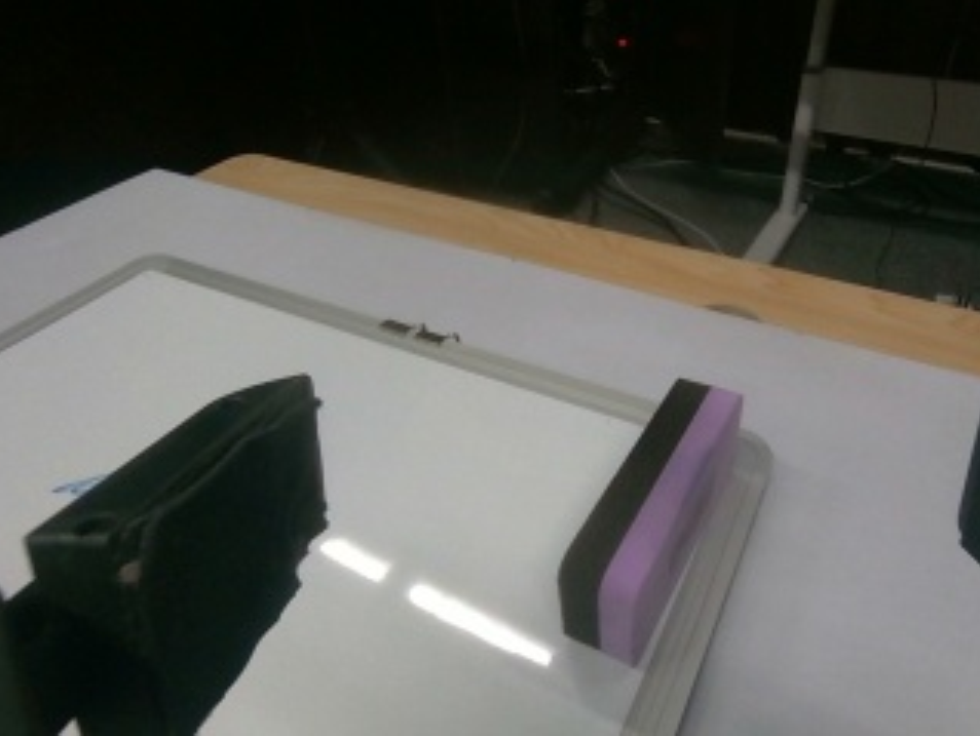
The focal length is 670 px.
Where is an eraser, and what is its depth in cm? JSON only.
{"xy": [630, 549], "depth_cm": 22.0}
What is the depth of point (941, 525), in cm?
29.2
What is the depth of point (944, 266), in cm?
163.1
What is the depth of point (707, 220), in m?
1.836
